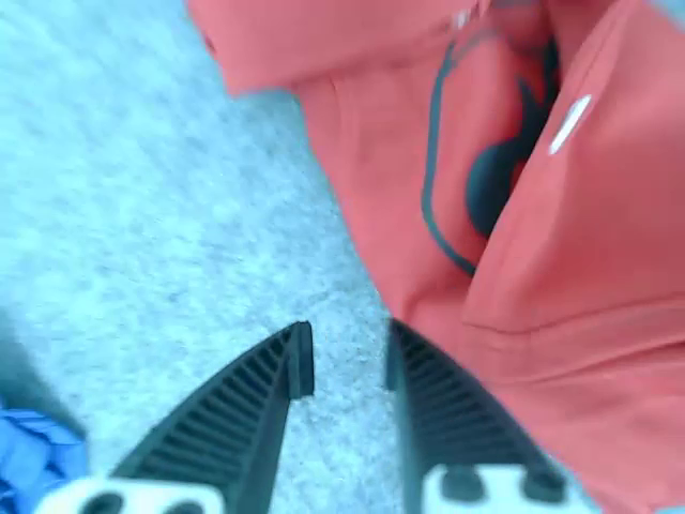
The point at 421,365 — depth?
11.3 centimeters

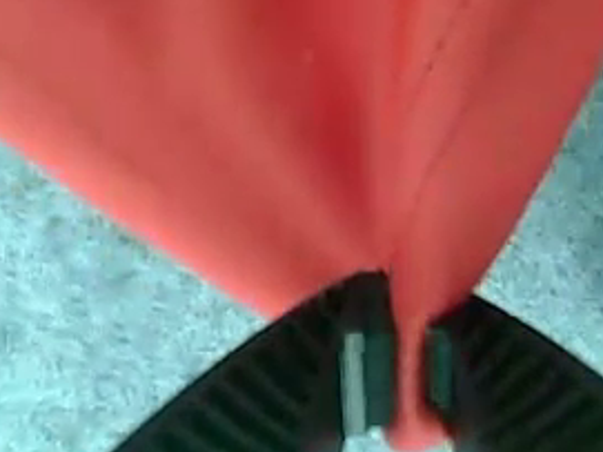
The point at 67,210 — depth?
19.1 centimeters

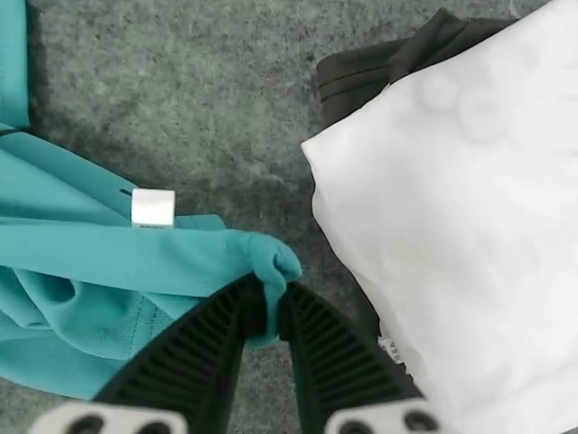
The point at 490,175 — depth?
17.4 centimeters

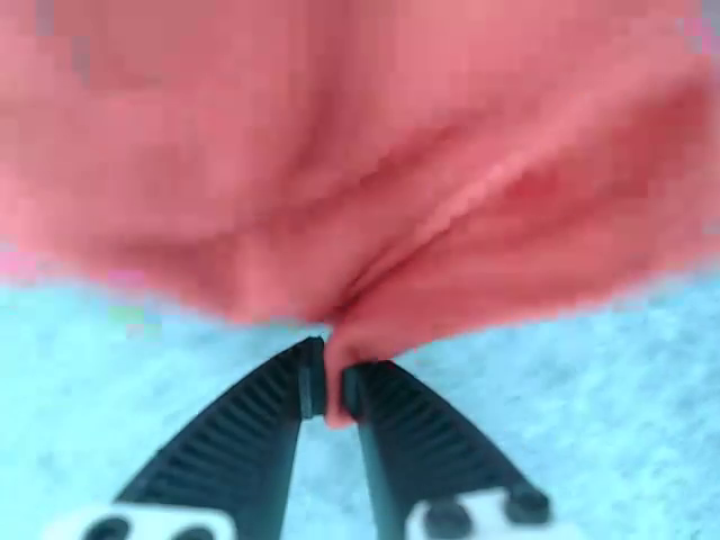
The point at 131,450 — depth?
18.5 centimeters

